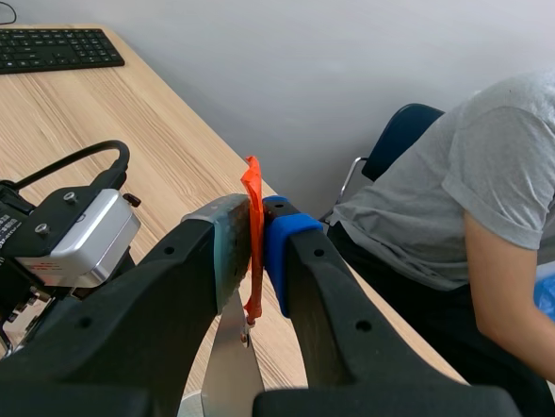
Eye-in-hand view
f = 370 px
The keyboard seen at (51, 48) lies at roughly 66.5 centimetres from the camera.
The depth of the plate seen at (190, 410) is 34.0 centimetres.
The z-distance from the camera to the point at (155, 220) is 51.4 centimetres.
